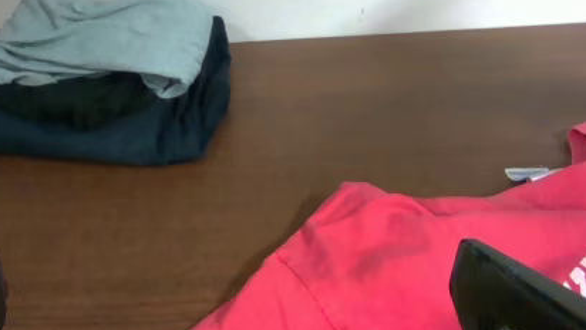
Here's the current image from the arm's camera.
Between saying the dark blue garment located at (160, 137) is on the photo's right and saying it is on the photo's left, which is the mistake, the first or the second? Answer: the first
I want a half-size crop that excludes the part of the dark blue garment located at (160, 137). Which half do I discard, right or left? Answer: left
